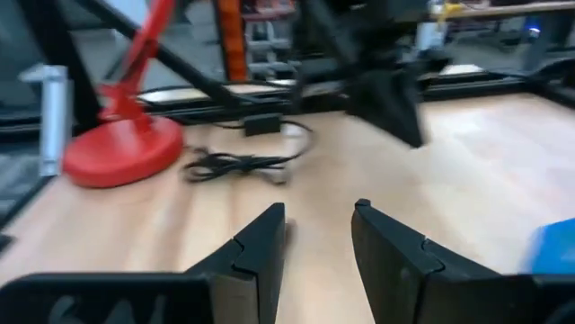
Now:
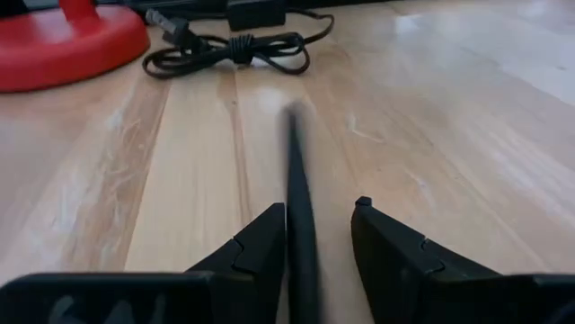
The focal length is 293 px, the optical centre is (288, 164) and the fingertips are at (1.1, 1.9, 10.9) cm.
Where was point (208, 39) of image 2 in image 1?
[224, 155]
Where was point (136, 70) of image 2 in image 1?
[175, 173]
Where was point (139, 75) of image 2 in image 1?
[177, 178]
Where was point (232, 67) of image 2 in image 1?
[240, 174]
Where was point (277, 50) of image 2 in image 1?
[270, 165]
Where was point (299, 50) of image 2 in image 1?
[284, 165]
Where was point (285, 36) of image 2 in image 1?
[274, 157]
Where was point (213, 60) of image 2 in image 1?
[227, 171]
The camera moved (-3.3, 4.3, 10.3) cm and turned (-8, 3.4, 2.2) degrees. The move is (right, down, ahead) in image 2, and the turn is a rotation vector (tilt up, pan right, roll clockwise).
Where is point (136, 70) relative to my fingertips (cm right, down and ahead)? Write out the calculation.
Match in image 1: (175, 173)
Lens distortion: small
Without the rotation = (175, 173) rotated by (8, -3.4, -2.2) degrees = (154, 136)
Shift in y = 136 - 70 = 66 px
Pixels from centre = 136 - 164 = -28 px
Depth = (focal length * move down - pixels from centre * move ahead) / shift = (293 * 4.3 - (-28) * 10.3) / 66 = (1259.9 - (-288.4)) / 66 = 1548.3 / 66 = 23.5 cm
Right of the camera: about -12.4 cm
Down from the camera: about -7.6 cm
From the fingertips = (right, down, depth) - fingertips = (-12.4, -7.6, 23.5) - (1.1, 1.9, 10.9) = (-13.5, -9.5, 12.6) cm
Between the fingers? no
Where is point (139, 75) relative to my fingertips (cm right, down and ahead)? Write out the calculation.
Match in image 1: (177, 178)
Lens distortion: small
Without the rotation = (177, 178) rotated by (8, -3.4, -2.2) degrees = (156, 142)
Shift in y = 142 - 75 = 67 px
Pixels from centre = 142 - 164 = -22 px
Depth = (focal length * move down - pixels from centre * move ahead) / shift = (293 * 4.3 - (-22) * 10.3) / 67 = (1259.9 - (-226.6)) / 67 = 1486.5 / 67 = 22.2 cm
Right of the camera = (x - centre x) * depth / focal length = (139 - 288) * 22.2 / 293 = -11.3 cm
Down from the camera = (y - centre y) * depth / focal length = (75 - 164) * 22.2 / 293 = -6.7 cm
From the fingertips = (right, down, depth) - fingertips = (-11.3, -6.7, 22.2) - (1.1, 1.9, 10.9) = (-12.4, -8.6, 11.3) cm
Between the fingers? no
